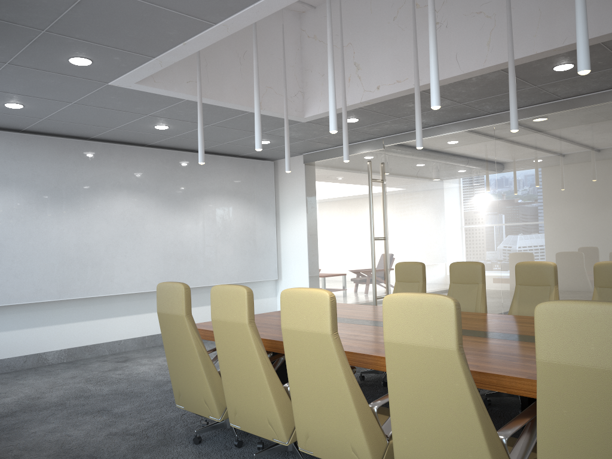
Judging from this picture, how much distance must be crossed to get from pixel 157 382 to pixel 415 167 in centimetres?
519

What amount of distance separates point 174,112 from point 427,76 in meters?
3.31

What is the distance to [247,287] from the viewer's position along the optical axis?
370 centimetres

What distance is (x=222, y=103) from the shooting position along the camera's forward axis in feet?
21.8

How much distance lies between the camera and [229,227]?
10.3 meters

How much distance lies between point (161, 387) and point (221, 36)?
4.18m

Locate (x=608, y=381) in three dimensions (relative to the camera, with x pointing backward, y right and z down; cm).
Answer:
(-207, 118, 59)

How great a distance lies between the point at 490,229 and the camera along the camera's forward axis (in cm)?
789

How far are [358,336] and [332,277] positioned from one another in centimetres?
573

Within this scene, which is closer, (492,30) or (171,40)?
(171,40)

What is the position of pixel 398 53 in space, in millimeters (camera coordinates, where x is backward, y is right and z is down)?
(-6441, 1122, -2139)

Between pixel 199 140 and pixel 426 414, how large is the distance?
4165 mm

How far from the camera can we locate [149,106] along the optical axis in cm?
672

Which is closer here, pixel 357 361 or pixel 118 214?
pixel 357 361

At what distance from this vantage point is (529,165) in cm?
748

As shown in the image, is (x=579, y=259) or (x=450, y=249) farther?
(x=450, y=249)

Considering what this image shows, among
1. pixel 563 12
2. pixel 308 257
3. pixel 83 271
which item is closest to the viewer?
pixel 563 12

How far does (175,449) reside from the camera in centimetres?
443

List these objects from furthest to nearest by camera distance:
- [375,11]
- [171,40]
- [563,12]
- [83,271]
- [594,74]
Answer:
[83,271] → [375,11] → [594,74] → [563,12] → [171,40]

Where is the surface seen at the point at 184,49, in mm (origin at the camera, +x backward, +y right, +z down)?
(-4825, -1107, -1640)

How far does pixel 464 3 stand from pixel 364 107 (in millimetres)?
1867

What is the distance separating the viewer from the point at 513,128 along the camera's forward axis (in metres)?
4.76

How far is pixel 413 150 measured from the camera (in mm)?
8841
